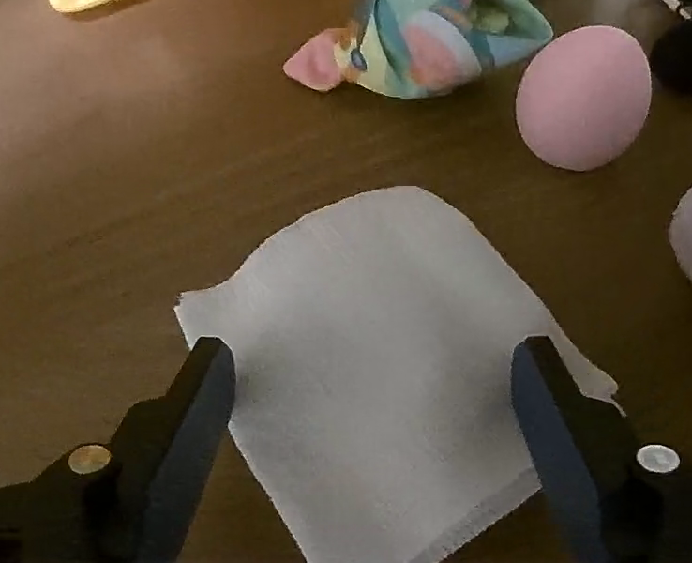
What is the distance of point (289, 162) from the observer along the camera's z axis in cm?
16.6

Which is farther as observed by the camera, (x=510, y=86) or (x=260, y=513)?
(x=510, y=86)

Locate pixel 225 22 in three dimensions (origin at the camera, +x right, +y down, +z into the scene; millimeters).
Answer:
(-49, -100, 208)

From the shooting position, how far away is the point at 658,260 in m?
0.138

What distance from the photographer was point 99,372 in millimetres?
136

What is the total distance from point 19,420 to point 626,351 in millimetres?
152

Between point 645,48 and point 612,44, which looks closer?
point 612,44

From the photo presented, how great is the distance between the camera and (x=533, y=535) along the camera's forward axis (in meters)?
0.108

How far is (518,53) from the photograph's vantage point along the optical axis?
15.1 cm

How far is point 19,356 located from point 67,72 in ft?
0.405

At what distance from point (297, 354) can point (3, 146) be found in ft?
0.470

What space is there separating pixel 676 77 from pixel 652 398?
0.112 m

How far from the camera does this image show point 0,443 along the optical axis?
12.6 cm

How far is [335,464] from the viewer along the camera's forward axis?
0.384 feet

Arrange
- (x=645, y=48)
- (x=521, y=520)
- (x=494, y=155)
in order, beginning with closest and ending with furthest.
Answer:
(x=521, y=520) < (x=494, y=155) < (x=645, y=48)

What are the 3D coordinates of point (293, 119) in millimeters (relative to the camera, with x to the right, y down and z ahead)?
(-17, -50, 176)

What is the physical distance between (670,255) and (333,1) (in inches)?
6.24

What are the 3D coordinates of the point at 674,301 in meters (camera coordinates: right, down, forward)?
(0.084, 0.008, 0.132)

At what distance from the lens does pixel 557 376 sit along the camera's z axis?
0.317 feet

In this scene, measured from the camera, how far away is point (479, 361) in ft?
0.408

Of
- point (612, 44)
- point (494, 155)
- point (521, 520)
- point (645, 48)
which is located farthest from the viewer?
point (645, 48)
